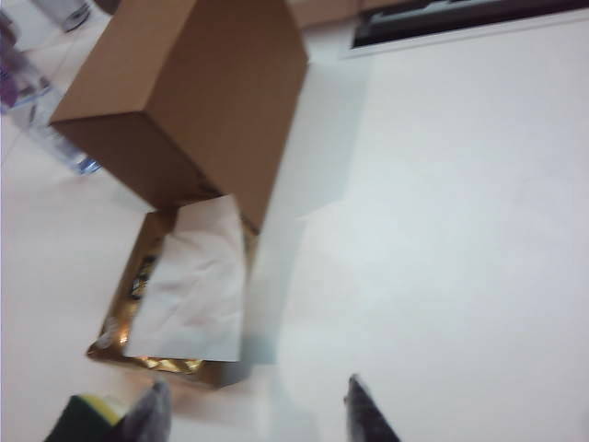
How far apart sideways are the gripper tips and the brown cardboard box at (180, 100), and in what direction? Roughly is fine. Left 3 in
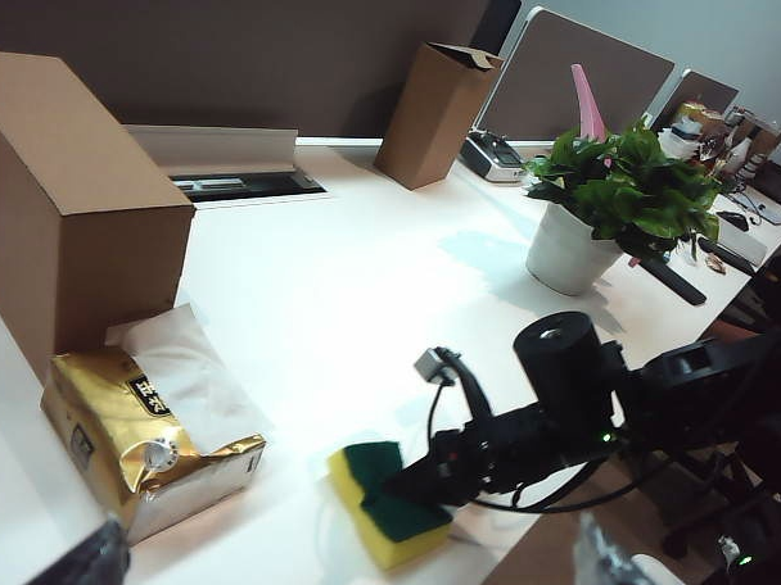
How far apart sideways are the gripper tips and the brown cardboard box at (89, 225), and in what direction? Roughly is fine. Left 8 in
